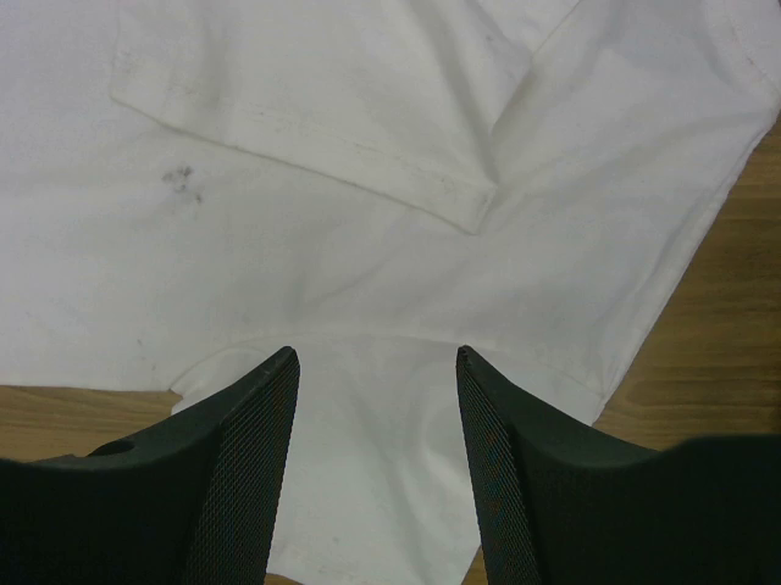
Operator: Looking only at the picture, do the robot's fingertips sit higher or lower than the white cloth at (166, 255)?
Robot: lower
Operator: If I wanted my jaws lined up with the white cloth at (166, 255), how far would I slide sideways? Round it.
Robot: left 10 cm
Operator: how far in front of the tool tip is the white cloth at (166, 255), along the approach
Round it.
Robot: 9 cm
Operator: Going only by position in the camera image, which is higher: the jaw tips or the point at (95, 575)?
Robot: the jaw tips
